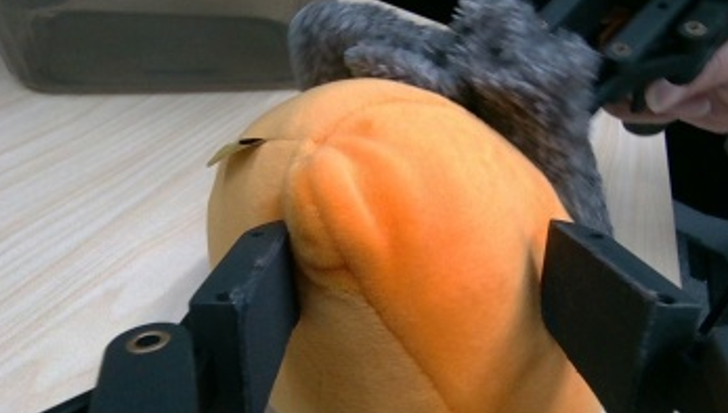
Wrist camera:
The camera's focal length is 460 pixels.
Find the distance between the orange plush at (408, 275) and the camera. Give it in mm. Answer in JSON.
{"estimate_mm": 96}

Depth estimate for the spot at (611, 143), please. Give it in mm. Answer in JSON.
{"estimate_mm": 369}

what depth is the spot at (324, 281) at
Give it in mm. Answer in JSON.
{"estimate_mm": 92}

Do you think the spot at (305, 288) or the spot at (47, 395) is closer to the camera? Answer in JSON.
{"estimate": "spot at (305, 288)"}

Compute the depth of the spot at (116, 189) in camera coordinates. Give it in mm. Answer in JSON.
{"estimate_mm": 242}

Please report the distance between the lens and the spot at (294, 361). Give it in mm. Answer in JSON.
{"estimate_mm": 101}

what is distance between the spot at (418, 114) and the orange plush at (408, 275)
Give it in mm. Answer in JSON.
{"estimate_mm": 35}

